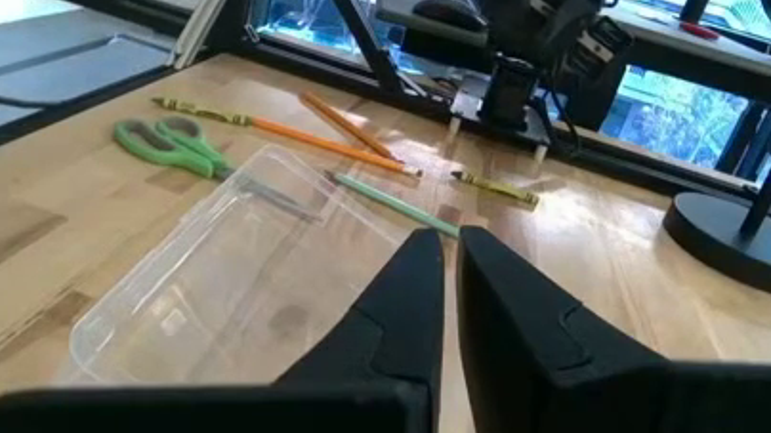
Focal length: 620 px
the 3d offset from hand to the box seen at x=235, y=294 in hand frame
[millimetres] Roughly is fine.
left: 100 millimeters, down: 153 millimeters, forward: 212 millimeters

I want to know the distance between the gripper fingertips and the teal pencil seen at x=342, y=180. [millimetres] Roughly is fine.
426 millimeters

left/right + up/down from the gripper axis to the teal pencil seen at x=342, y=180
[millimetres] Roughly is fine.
left: 50 millimeters, down: 158 millimeters

